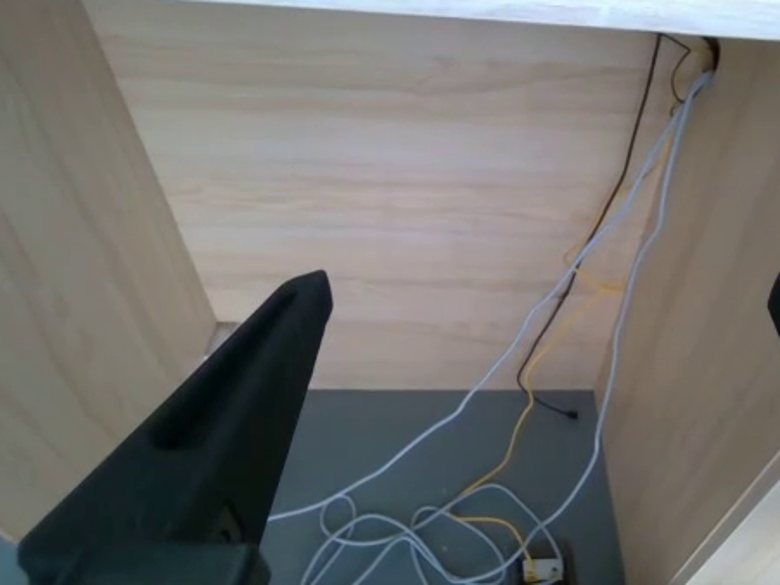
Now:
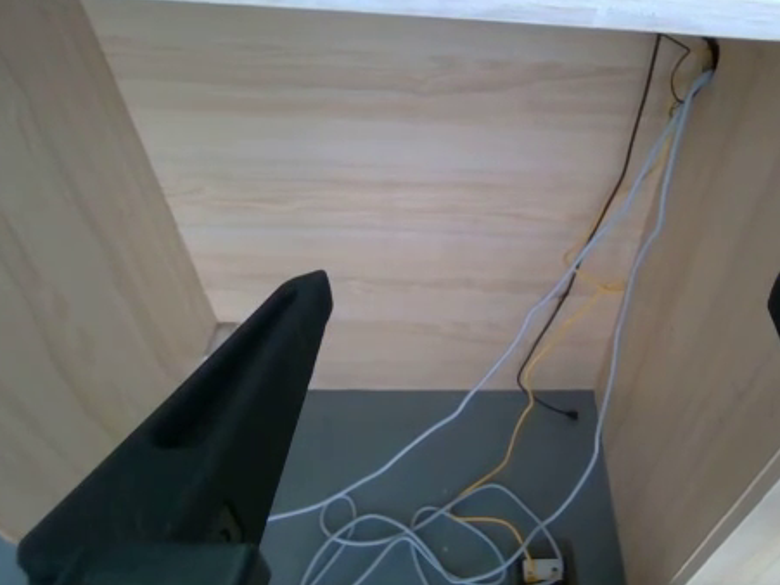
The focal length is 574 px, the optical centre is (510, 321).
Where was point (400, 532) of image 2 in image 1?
[399, 531]
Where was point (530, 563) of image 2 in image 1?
[530, 563]
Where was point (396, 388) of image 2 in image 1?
[396, 388]
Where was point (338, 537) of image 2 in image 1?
[337, 537]
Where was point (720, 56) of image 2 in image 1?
[721, 56]
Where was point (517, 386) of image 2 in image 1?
[517, 386]
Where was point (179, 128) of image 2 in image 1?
[179, 128]
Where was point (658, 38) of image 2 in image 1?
[658, 39]
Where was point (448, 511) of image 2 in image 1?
[448, 511]
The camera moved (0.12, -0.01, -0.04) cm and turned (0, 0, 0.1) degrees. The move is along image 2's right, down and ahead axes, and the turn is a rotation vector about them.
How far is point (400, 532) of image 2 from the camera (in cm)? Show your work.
Same point in image 1: (399, 531)
Lens distortion: small
Without the rotation = (399, 531) rotated by (0, 0, -0.1) degrees = (399, 531)
Parallax in x = 399 − 400 = -1 px, too small to triangulate
Depth by eye ≈ 104.1 cm
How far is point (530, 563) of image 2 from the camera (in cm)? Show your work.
Same point in image 1: (530, 563)
Lens distortion: small
Without the rotation = (530, 563) rotated by (0, 0, -0.1) degrees = (530, 563)
Parallax in x = 530 − 530 = 0 px, too small to triangulate
Depth by eye ≈ 102.5 cm
